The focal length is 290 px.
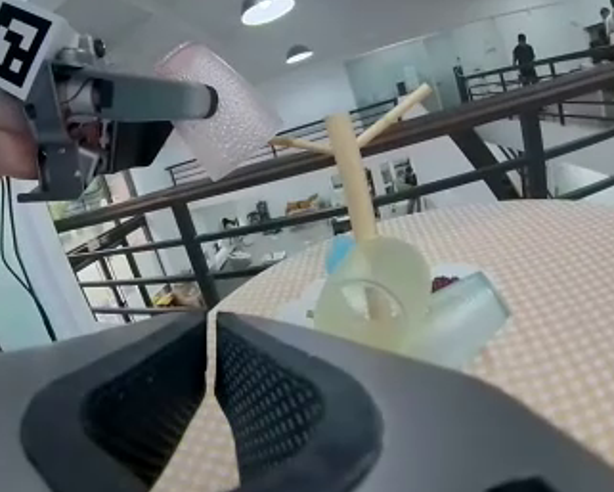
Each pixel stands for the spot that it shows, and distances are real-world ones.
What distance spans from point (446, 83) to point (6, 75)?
7384 millimetres

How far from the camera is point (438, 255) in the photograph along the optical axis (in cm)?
63.9

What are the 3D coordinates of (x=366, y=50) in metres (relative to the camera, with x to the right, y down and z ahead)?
(1.513, -4.039, 5.491)

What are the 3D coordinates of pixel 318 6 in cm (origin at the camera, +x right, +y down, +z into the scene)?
(54.7, -472.5, 474.4)

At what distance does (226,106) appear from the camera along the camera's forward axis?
0.617ft

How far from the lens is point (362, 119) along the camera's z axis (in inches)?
239.27

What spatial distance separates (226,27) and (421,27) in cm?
412.4

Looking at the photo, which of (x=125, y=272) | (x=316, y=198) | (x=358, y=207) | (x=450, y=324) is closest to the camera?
(x=358, y=207)

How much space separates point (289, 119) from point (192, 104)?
664.4 cm

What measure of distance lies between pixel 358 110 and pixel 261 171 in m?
5.49

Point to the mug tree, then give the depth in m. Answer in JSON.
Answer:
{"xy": [341, 163], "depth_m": 0.241}

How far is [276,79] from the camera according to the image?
5.82 m

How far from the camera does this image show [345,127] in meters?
0.23

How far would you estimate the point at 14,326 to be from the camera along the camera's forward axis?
4.155 feet

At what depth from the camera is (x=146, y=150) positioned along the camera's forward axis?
0.22 m

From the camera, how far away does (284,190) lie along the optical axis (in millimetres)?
6687

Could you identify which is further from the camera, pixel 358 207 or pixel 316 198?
pixel 316 198

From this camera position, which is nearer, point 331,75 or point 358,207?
point 358,207
